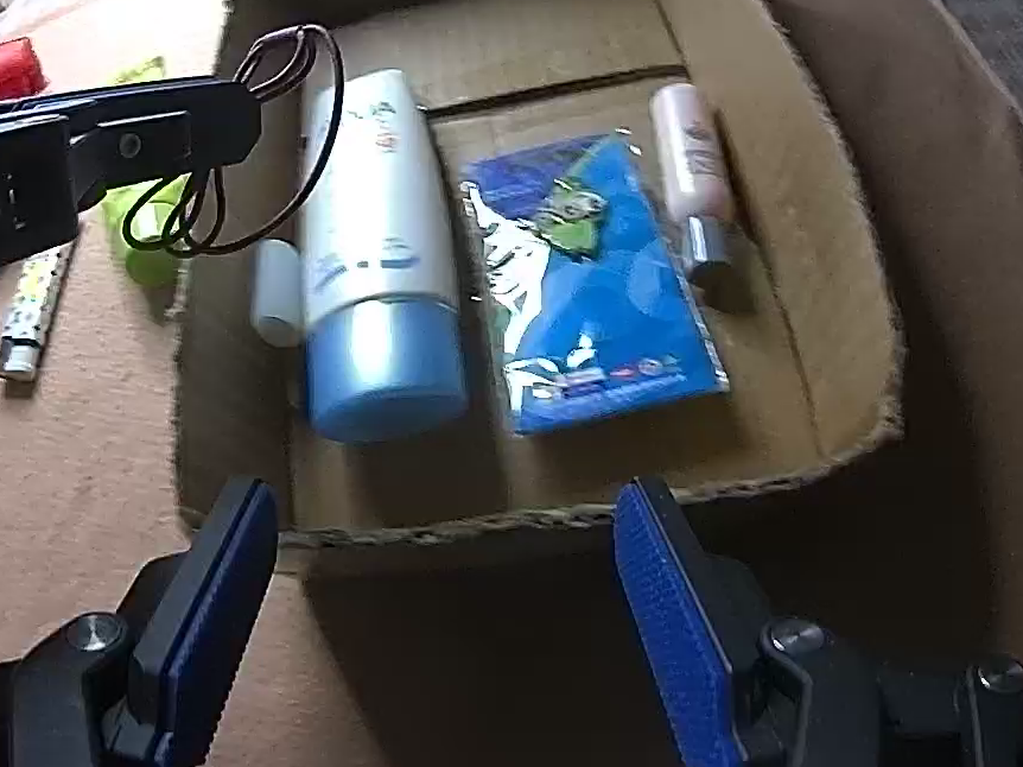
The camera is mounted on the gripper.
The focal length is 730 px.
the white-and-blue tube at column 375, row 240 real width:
2 inches
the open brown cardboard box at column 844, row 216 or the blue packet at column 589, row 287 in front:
the open brown cardboard box
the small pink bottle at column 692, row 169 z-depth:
8 inches
